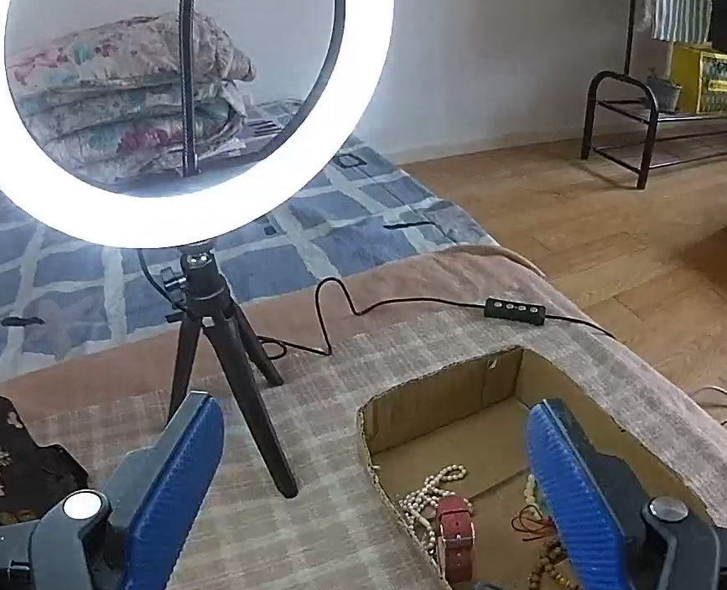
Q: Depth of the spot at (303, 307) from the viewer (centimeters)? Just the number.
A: 59.4
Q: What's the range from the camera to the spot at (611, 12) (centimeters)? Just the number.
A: 182.4
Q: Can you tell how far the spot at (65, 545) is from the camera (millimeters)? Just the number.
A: 64
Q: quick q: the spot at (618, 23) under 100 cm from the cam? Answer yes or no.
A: no
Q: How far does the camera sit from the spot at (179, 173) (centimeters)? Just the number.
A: 29.1
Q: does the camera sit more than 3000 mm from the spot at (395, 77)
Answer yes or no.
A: no
